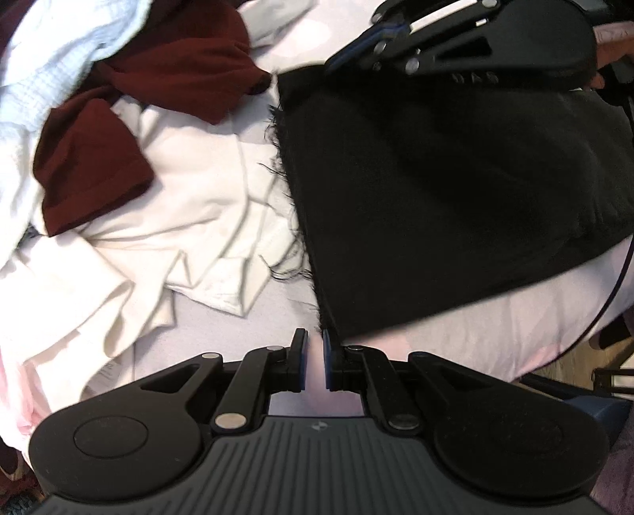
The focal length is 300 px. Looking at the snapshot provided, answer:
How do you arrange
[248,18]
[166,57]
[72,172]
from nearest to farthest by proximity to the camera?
[72,172] → [166,57] → [248,18]

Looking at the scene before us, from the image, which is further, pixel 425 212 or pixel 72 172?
pixel 425 212

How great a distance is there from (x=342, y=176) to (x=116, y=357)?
17.6cm

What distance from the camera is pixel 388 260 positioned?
0.171 metres

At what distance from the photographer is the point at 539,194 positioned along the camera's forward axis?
18.9cm

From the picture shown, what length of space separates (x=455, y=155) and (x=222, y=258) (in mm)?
174

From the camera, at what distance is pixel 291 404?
15.3 cm

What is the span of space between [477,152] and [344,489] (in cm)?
22.7

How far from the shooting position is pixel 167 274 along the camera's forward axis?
0.151 metres

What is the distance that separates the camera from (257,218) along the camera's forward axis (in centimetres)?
16.8

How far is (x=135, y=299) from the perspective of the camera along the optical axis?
0.471 ft

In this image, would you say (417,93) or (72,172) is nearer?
(72,172)

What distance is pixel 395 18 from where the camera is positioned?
118 mm

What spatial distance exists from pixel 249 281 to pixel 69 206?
116mm

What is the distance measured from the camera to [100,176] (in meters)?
0.128

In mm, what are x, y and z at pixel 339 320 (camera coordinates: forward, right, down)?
(162, 11, 31)

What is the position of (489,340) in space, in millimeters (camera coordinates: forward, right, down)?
(167, 112, 50)

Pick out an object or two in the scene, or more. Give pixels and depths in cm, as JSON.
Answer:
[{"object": "pale pink bedsheet", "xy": [456, 337], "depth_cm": 16.7}, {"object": "frayed hem", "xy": [300, 227], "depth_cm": 17.0}]
